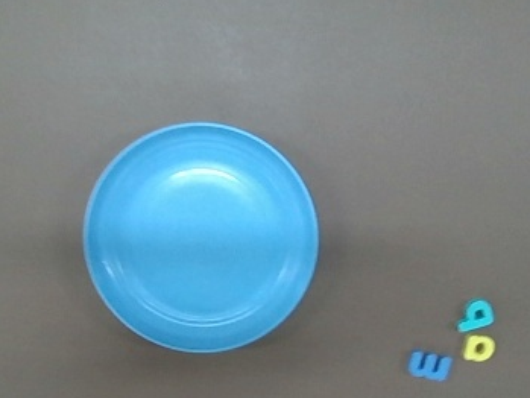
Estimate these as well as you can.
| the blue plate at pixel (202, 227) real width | 8 inches |
